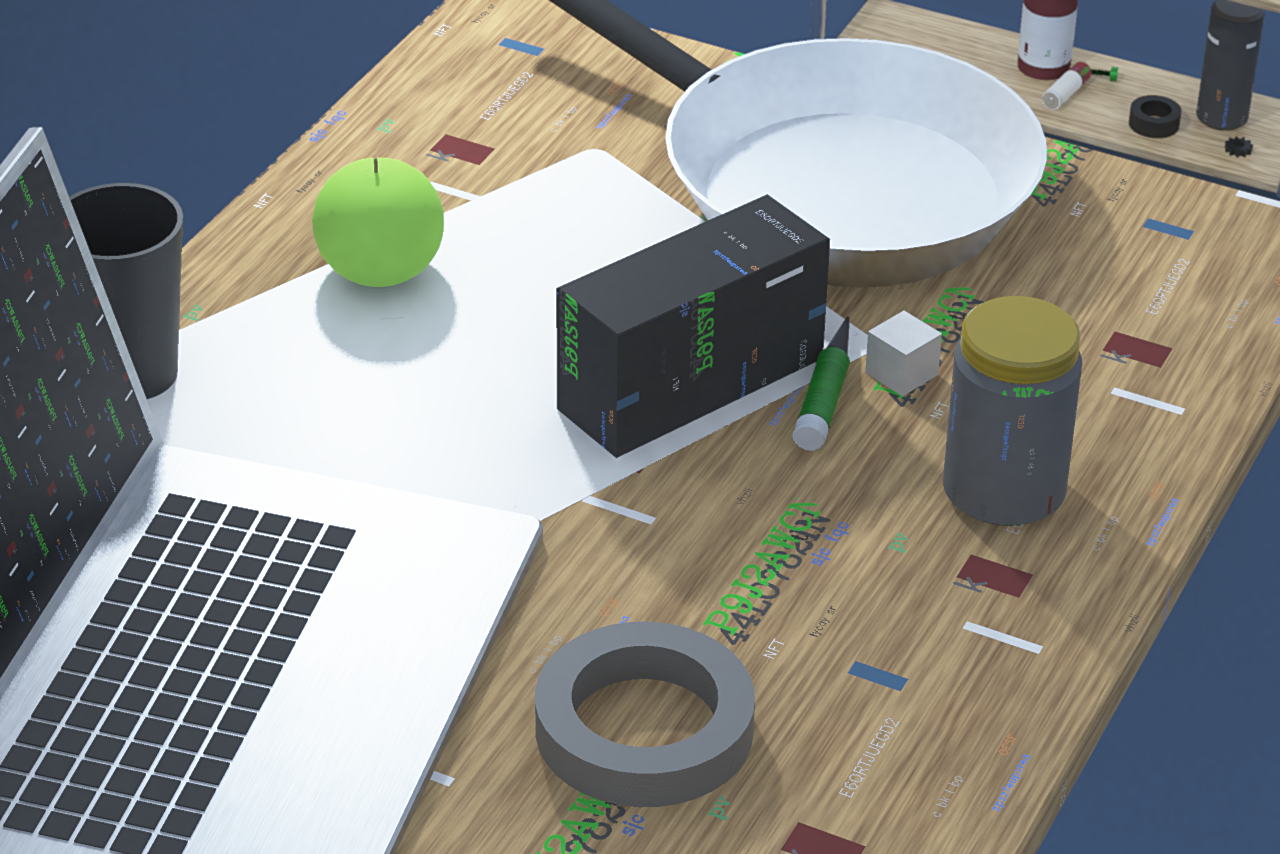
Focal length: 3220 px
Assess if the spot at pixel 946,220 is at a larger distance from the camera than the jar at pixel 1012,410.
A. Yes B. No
A
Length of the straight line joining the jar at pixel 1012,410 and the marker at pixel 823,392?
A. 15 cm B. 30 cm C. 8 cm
A
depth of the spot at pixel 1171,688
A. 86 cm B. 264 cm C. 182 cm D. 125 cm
B
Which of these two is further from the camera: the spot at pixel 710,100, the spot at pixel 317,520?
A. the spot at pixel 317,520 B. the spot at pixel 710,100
B
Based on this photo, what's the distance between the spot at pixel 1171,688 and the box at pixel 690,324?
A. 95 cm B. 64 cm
A
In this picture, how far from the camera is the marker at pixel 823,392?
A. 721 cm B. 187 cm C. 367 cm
B
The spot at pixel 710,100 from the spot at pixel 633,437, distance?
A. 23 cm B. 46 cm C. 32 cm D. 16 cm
C
